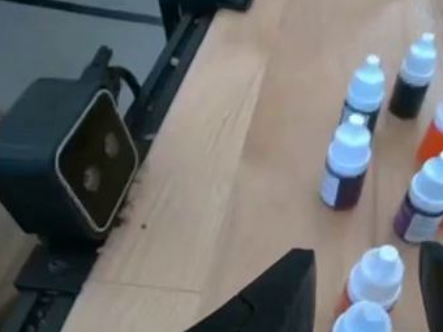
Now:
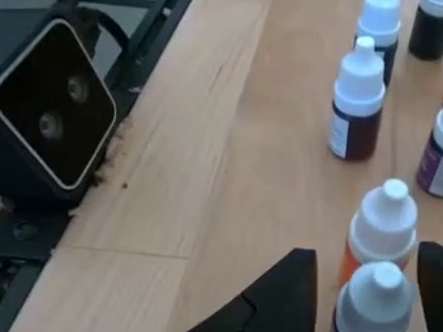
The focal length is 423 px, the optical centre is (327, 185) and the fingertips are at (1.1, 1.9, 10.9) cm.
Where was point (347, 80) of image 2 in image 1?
[339, 147]
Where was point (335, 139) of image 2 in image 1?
[326, 191]
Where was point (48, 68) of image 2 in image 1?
[92, 131]
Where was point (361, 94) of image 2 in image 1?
[351, 159]
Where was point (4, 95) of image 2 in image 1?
[63, 158]
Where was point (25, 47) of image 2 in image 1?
[79, 116]
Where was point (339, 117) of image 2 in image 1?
[331, 175]
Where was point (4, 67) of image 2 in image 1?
[64, 135]
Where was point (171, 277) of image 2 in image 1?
[187, 309]
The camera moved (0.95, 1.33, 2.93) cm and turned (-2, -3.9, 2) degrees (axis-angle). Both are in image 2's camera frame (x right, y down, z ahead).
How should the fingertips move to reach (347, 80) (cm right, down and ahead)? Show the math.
Match in image 1: (339, 147)
Lens distortion: small
Corrected for the turn = (339, 147) rotated by (2, 3.9, -2) degrees = (366, 131)
Disparity in y = 131 - 80 = 51 px
Pixels from centre = 131 - 185 = -54 px
Depth = (focal length × move down - pixels from centre × move ahead) / disparity = (423 × 1.33 - (-54) × 2.93) / 51 = (562.59 - (-158.22)) / 51 = 720.81 / 51 = 14.1 cm
Right of the camera = (x - centre x) × depth / focal length = (347 - 327) × 14.1 / 423 = 0.7 cm
Down from the camera = (y - centre y) × depth / focal length = (80 - 185) × 14.1 / 423 = -3.5 cm
From the fingertips = (right, down, depth) - fingertips = (0.7, -3.5, 14.1) - (1.1, 1.9, 10.9) = (-0.4, -5.4, 3.2) cm
Between the fingers? no
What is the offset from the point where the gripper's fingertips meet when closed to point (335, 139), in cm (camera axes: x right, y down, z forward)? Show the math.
Match in image 1: (326, 191)
Lens distortion: small
Corrected for the turn = (326, 191) rotated by (2, 3.9, -2) degrees = (355, 176)
Disparity in y = 176 - 139 = 37 px
Pixels from centre = 176 - 185 = -9 px
Depth = (focal length × move down - pixels from centre × move ahead) / disparity = (423 × 1.33 - (-9) × 2.93) / 37 = (562.59 - (-26.37)) / 37 = 588.96 / 37 = 15.9 cm
Right of the camera = (x - centre x) × depth / focal length = (335 - 327) × 15.9 / 423 = 0.3 cm
Down from the camera = (y - centre y) × depth / focal length = (139 - 185) × 15.9 / 423 = -1.7 cm
From the fingertips = (right, down, depth) - fingertips = (0.3, -1.7, 15.9) - (1.1, 1.9, 10.9) = (-0.8, -3.6, 5.0) cm
Between the fingers? no
